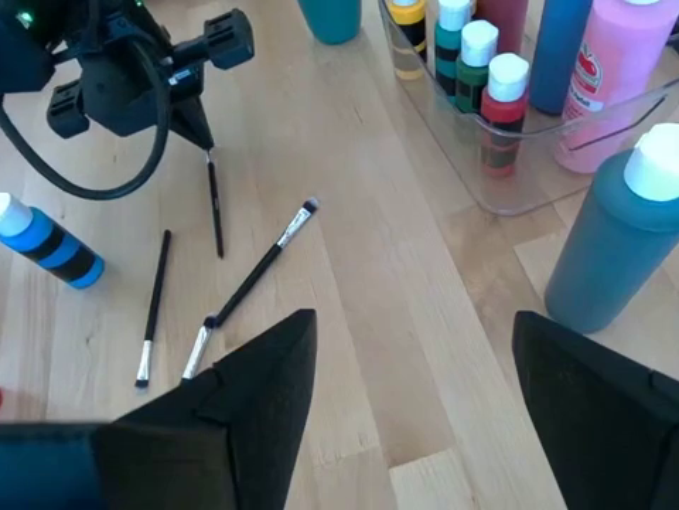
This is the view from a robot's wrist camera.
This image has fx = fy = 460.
To center the blue bottle located at (644, 203) on the tool axis, the gripper moves 11.0 cm to the right and 0.4 cm up.
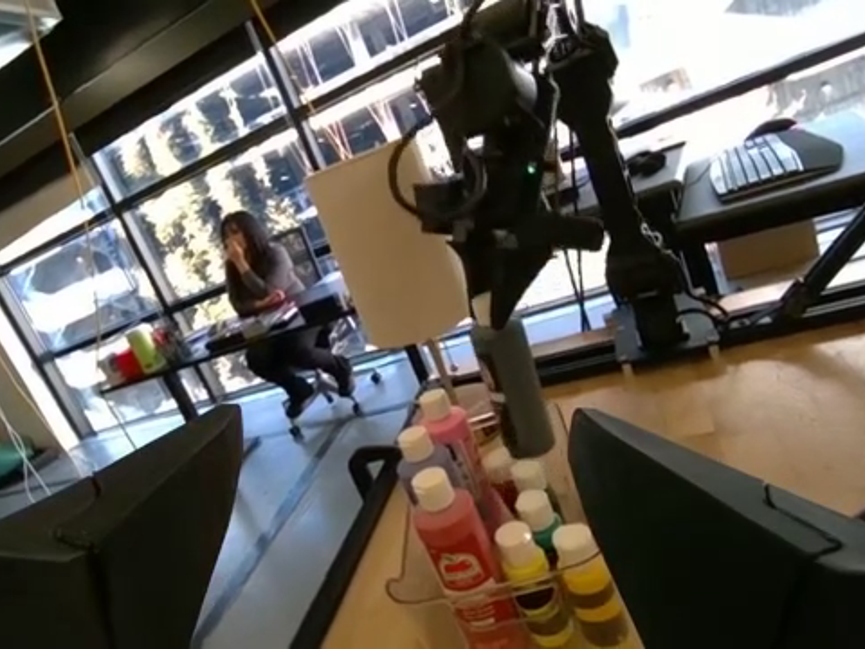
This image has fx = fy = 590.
To center the white cap located at (429, 480) on the tool axis, the gripper moves 4.9 cm to the right and 20.2 cm down.
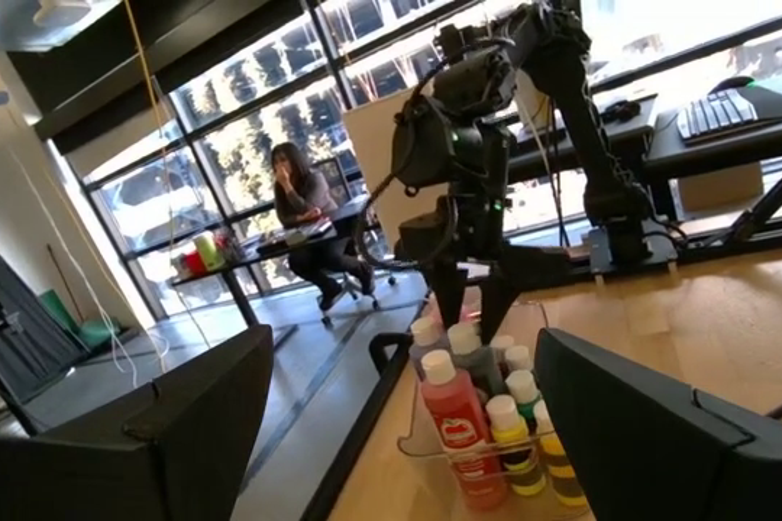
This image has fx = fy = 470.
To center the white cap located at (520, 382) on the tool axis, the gripper moves 14.8 cm to the right and 21.2 cm down.
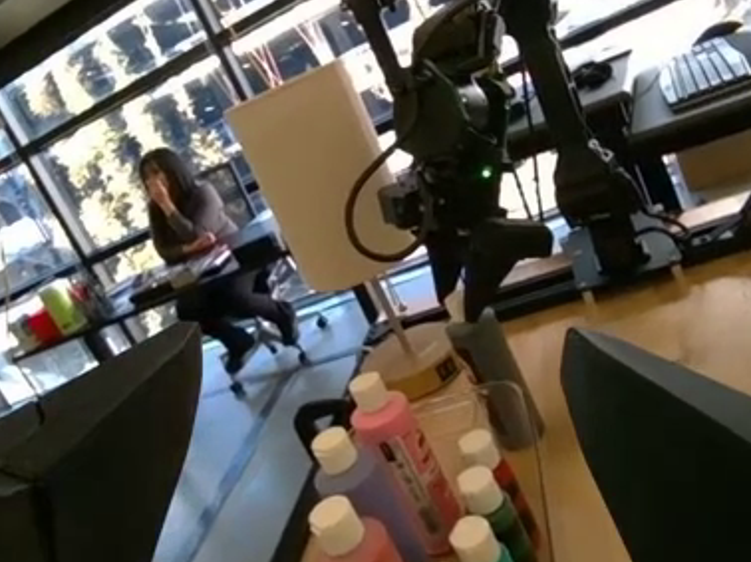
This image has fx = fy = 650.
To center the pink bottle located at (382, 420) on the tool axis, the gripper moves 3.8 cm to the right and 25.3 cm down.
